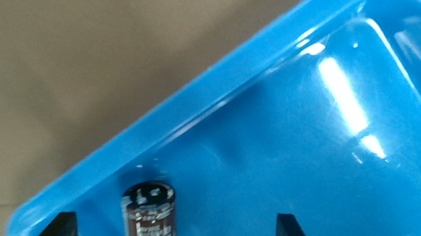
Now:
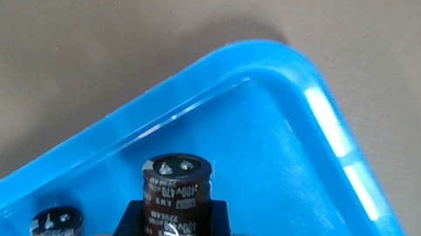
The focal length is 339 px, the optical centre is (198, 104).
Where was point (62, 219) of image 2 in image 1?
[153, 194]
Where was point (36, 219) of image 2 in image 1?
[126, 195]
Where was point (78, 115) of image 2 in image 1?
[158, 80]
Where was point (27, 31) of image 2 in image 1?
out of view
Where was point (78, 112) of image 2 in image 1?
[159, 77]
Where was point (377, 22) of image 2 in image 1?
out of view
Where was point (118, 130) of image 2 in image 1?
[221, 84]
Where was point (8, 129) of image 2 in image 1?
[84, 104]
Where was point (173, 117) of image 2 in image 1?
[266, 70]
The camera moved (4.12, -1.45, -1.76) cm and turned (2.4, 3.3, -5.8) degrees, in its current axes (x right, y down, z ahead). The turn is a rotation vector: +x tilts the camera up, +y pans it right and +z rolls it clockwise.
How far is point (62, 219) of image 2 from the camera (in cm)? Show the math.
Match in image 1: (153, 194)
Lens distortion: small
With the camera's turn undone = (153, 194) rotated by (-2.4, -3.3, 5.8) degrees = (122, 204)
Disparity in x = 122 - 62 = 60 px
Pixels from centre = 122 - 198 = -76 px
Depth = (focal length * move right - pixels from centre * move ahead) / disparity = (339 * 4.12 - (-76) * (-1.76)) / 60 = (1396.68 - 133.76) / 60 = 1262.92 / 60 = 21.0 cm
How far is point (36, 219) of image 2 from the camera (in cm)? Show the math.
Match in image 1: (126, 195)
Lens distortion: small
With the camera's turn undone = (126, 195) rotated by (-2.4, -3.3, 5.8) degrees = (94, 203)
Disparity in x = 94 - 36 = 58 px
Pixels from centre = 94 - 198 = -104 px
Depth = (focal length * move right - pixels from centre * move ahead) / disparity = (339 * 4.12 - (-104) * (-1.76)) / 58 = (1396.68 - 183.04) / 58 = 1213.64 / 58 = 20.9 cm
